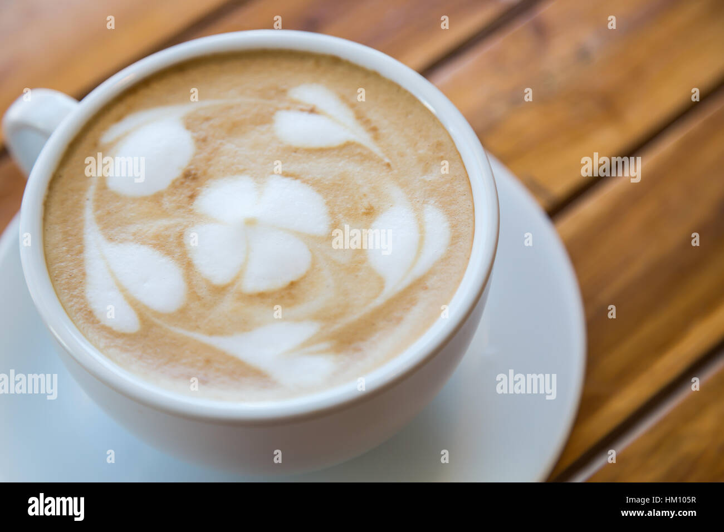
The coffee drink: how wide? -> Roughly 9.2 centimeters
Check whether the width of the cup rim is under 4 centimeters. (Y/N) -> N
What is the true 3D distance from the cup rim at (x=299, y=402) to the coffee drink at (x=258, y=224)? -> Roughly 4.4 centimeters
